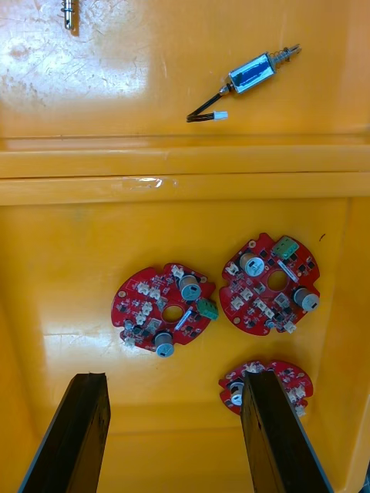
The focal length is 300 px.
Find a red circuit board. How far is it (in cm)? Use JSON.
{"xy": [301, 267], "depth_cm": 25.9}
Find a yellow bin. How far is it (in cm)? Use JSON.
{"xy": [98, 156], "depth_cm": 16.8}
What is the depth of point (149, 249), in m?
0.256
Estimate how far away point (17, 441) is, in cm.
29.6
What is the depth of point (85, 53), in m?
0.207
